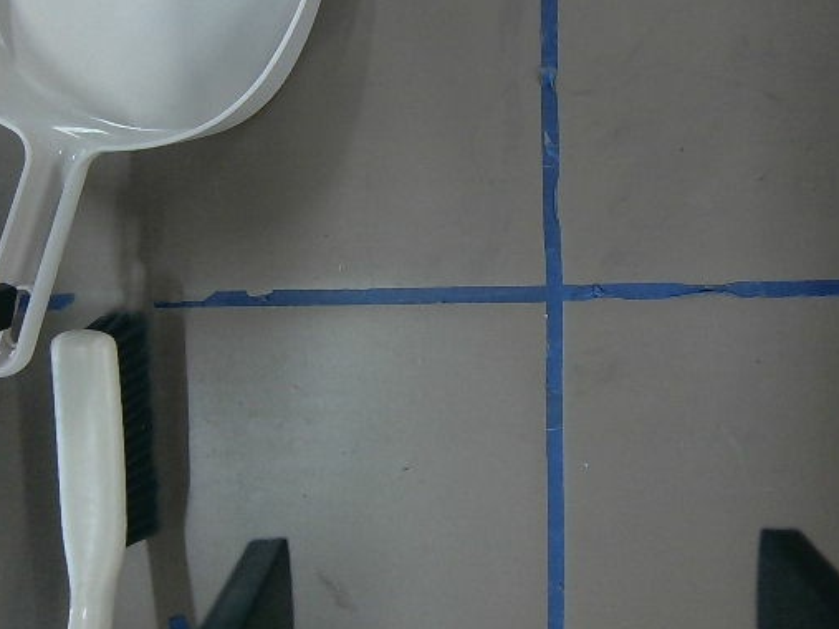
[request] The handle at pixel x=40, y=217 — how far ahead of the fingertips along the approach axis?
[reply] Approximately 25.9 centimeters.
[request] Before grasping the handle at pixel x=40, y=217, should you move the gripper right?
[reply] No.
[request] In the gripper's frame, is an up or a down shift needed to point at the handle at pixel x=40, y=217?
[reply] Go up.
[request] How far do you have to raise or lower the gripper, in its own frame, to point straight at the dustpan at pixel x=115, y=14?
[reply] The gripper should go 18.1 centimeters up.
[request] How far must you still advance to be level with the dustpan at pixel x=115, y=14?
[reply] Estimated 32.7 centimeters.
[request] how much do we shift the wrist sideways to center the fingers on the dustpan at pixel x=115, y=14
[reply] 22.3 centimeters to the left, more or less.
